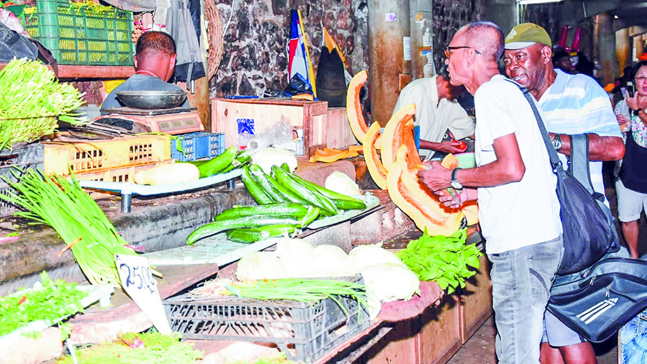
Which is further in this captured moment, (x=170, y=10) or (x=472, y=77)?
(x=170, y=10)

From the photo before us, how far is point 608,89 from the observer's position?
40.5 ft

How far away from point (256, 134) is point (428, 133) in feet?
6.81

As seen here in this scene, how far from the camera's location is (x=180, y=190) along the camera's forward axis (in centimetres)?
322

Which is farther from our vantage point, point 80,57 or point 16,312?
point 80,57

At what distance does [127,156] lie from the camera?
344 cm

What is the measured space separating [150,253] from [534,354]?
1.99 m

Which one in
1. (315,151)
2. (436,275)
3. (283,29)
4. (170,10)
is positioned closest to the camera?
(436,275)

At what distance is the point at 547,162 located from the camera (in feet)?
11.0

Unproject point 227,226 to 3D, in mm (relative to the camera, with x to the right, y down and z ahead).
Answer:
(-475, 221, 3283)

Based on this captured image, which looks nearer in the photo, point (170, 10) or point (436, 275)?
point (436, 275)

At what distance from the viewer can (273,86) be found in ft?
26.8

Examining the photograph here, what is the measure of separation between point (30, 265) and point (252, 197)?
60.5 inches

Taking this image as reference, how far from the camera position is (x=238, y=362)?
234 centimetres

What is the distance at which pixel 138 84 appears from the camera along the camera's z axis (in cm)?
507

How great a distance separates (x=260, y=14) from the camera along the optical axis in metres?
7.89

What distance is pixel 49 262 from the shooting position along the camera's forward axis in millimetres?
2576

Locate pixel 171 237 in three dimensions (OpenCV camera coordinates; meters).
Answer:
(-0.74, 0.27, 3.24)

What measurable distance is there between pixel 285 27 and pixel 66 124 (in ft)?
16.6

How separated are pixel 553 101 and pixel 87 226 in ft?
9.03

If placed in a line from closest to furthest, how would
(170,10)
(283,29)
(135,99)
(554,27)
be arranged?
(135,99)
(170,10)
(283,29)
(554,27)

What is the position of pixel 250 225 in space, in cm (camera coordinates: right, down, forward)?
(-36, 22, 332)

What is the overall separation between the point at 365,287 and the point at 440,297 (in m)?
0.76
